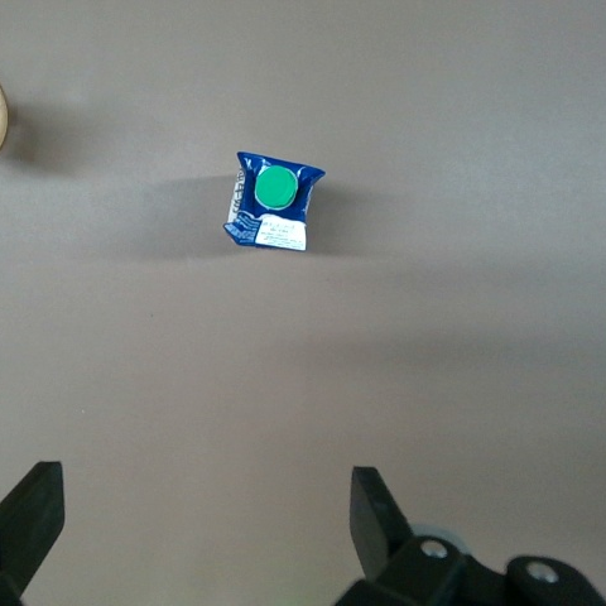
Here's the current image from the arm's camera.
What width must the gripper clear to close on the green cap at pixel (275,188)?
3.2 cm.
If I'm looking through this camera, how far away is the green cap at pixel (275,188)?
37.1 cm.
